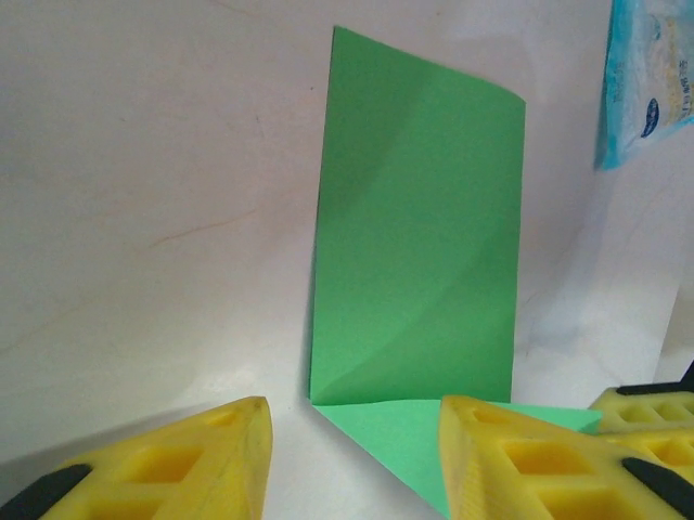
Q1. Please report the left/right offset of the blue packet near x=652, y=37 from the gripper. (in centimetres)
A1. right: 17.1 centimetres

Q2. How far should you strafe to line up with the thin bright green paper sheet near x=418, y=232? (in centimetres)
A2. right: 2.2 centimetres

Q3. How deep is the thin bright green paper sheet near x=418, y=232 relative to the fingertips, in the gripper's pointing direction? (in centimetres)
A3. 6.5 centimetres

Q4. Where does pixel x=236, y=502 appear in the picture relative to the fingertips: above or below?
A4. below

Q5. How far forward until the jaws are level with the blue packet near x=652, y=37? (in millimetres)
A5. 204 millimetres

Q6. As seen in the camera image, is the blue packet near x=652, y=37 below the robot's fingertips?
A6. no

